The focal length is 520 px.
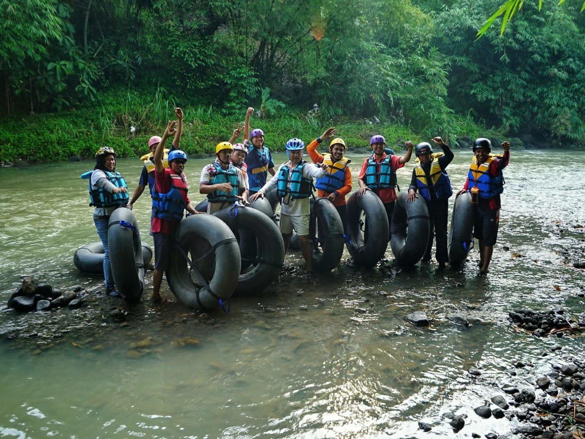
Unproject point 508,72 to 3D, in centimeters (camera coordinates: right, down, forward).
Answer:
(1246, -850, 2976)

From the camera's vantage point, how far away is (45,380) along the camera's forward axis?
13.5ft

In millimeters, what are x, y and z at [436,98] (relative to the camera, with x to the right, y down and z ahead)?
(7640, -6418, 27434)

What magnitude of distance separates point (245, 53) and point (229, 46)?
2.92 feet

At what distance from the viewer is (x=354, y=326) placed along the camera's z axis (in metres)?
5.09

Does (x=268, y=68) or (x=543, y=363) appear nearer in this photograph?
(x=543, y=363)

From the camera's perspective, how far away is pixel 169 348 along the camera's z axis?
4.61 m

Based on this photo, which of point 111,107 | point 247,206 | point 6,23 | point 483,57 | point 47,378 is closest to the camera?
point 47,378

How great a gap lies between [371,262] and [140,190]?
3.12 m

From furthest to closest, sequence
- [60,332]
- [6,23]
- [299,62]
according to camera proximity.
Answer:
[299,62]
[6,23]
[60,332]

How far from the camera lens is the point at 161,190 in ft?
18.0

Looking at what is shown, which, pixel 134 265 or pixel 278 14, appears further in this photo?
pixel 278 14

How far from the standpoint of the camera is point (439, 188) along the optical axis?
6925mm

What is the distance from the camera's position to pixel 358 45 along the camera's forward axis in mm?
25248

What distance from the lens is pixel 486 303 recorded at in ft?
18.6

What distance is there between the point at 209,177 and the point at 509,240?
523 cm

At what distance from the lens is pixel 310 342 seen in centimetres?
475

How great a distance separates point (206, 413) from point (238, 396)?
1.01 feet

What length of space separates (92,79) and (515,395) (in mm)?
20487

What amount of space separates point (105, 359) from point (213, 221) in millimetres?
1730

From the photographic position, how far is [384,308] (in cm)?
556

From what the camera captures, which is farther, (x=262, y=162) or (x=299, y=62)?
(x=299, y=62)

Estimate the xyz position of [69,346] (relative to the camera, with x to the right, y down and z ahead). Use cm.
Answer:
(-201, 115, 465)
